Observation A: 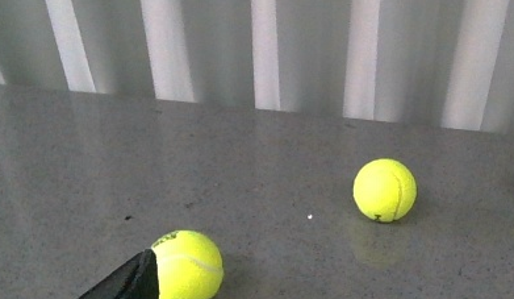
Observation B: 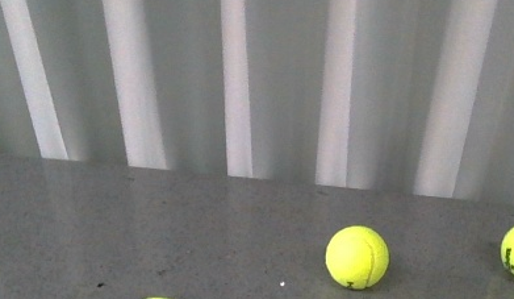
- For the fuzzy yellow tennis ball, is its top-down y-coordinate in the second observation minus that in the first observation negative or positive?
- positive
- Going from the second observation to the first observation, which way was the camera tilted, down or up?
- down
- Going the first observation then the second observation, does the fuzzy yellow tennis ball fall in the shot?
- yes
